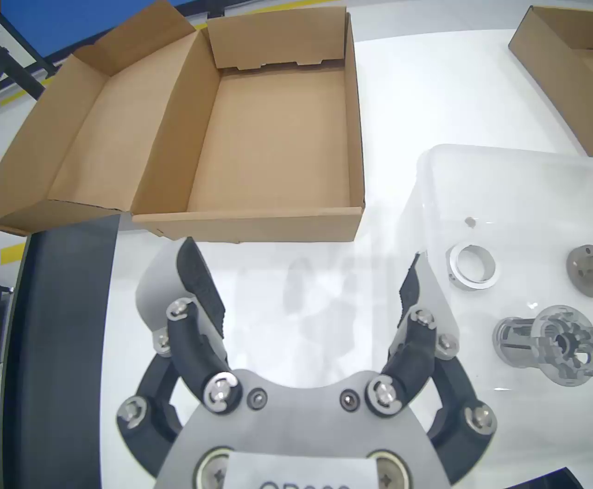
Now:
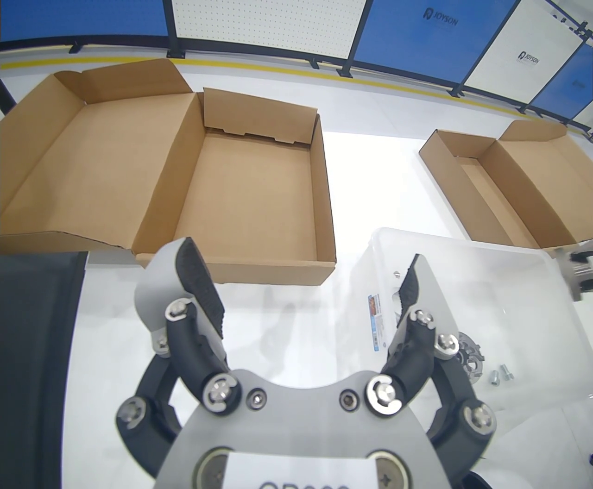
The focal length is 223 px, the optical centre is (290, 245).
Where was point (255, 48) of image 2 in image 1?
out of view
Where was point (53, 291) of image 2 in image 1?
[94, 258]
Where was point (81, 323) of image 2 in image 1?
[115, 286]
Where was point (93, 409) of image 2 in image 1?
[124, 364]
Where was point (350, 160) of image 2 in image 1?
[403, 70]
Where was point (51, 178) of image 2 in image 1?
[81, 154]
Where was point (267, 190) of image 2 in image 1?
[290, 128]
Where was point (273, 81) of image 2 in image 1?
hidden
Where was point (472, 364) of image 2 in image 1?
[582, 350]
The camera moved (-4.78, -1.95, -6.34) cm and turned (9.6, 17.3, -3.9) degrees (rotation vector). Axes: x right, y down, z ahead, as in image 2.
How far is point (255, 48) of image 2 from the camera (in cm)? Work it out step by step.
Match in image 1: out of view, so can't triangulate
Depth: about 150.7 cm
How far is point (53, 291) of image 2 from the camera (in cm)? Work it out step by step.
Match in image 1: (94, 258)
Lens distortion: too large to triangulate
Depth: about 25.3 cm
